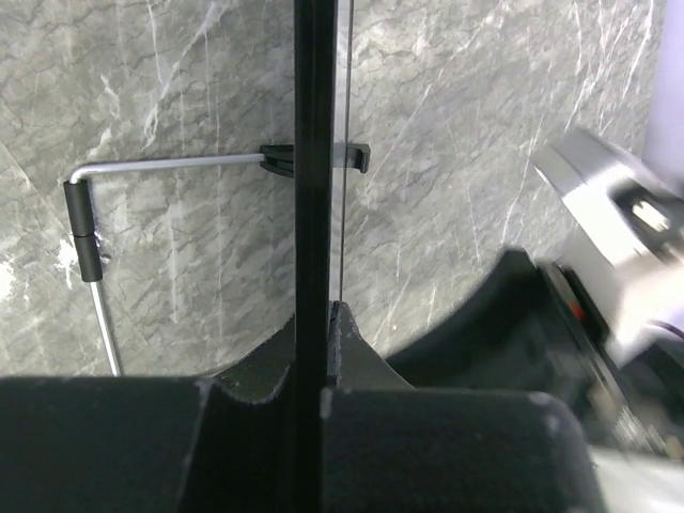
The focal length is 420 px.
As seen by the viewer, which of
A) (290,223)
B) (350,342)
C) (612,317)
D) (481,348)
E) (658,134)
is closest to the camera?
(350,342)

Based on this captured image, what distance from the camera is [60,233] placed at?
210 mm

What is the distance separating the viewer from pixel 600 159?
0.14m

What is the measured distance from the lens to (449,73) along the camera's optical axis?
1.015 feet

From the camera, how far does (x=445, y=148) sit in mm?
335

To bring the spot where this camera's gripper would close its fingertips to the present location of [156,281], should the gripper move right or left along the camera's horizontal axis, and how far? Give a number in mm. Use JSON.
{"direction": "left", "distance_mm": 103}

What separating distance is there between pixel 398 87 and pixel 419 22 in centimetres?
4.3

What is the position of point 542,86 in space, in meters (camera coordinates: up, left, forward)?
(0.156, -0.182, 0.373)

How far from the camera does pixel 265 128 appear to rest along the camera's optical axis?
0.25m

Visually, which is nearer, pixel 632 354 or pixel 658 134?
pixel 632 354

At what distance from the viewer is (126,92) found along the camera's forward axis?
203mm

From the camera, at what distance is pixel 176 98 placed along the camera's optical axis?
0.22 m

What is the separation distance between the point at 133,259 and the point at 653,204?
24.0cm

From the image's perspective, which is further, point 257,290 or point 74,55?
point 257,290

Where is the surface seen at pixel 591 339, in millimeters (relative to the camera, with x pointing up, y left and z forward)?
(-29, -92, 152)

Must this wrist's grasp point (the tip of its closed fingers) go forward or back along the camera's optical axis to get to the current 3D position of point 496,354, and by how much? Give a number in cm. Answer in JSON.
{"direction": "forward", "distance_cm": 2.0}

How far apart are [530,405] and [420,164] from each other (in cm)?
31.1

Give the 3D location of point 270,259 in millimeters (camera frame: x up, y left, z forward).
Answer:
(0, 47, 284)

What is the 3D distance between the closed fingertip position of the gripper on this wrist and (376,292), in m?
0.21

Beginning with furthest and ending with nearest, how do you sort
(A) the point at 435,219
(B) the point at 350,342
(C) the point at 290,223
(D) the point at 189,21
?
(A) the point at 435,219, (C) the point at 290,223, (D) the point at 189,21, (B) the point at 350,342

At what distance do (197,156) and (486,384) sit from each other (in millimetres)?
188

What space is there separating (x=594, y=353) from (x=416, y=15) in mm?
237

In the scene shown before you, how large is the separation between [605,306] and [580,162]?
54mm

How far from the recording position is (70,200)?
8.07 inches

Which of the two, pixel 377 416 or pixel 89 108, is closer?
pixel 377 416

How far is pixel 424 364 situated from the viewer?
0.663ft

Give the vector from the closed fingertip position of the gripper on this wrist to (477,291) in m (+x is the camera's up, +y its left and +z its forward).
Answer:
(0.002, -0.071, 0.050)
